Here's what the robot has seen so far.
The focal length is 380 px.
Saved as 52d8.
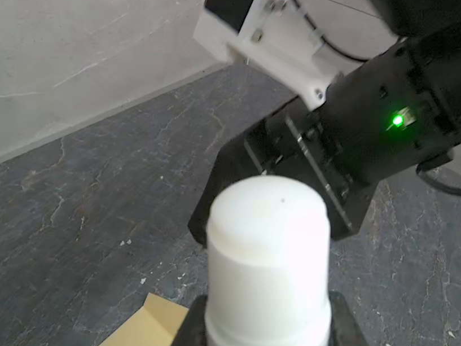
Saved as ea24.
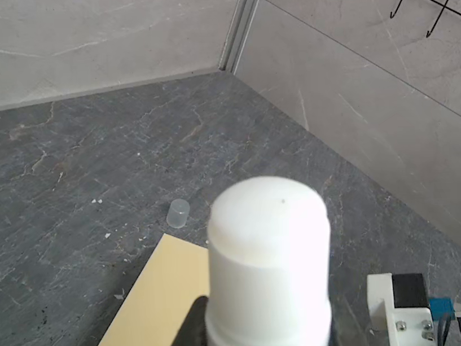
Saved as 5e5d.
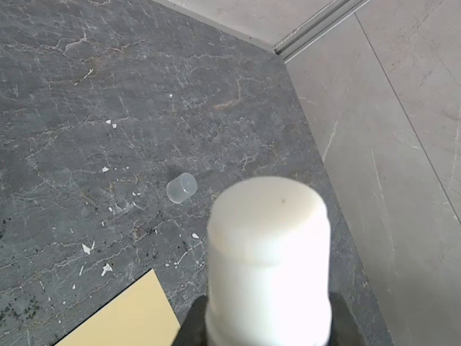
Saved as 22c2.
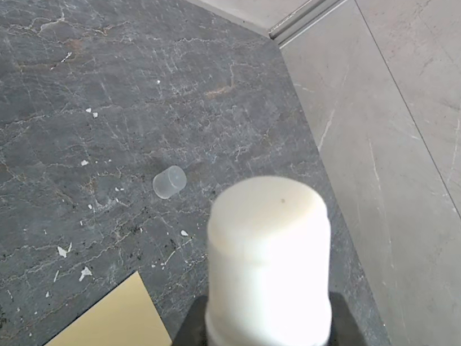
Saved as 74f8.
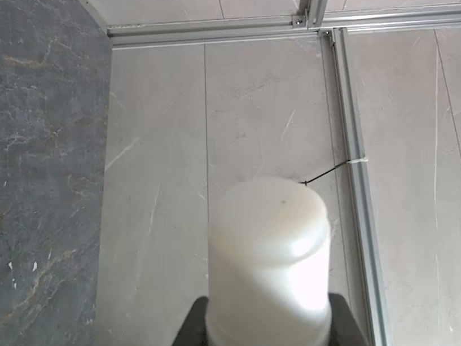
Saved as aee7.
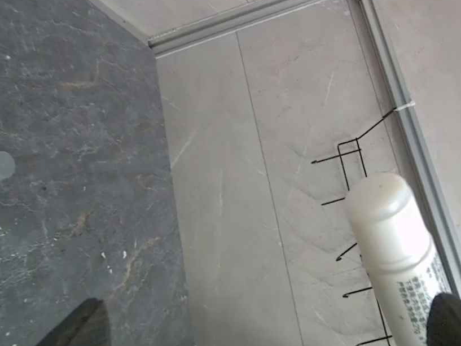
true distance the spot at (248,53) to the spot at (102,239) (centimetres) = 46.8
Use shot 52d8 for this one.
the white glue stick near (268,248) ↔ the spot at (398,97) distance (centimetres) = 13.1
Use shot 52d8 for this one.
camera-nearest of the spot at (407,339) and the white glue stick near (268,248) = white glue stick near (268,248)
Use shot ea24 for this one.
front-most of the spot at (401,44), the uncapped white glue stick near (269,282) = uncapped white glue stick near (269,282)
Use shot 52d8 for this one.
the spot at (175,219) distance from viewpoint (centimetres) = 49.8
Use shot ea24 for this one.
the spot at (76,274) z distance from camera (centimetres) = 43.5
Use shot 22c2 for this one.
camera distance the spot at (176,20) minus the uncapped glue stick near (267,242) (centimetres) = 48.0
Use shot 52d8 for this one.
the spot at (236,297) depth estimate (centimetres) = 6.9
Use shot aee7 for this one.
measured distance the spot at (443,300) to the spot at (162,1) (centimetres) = 73.4
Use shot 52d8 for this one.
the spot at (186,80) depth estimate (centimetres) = 77.4
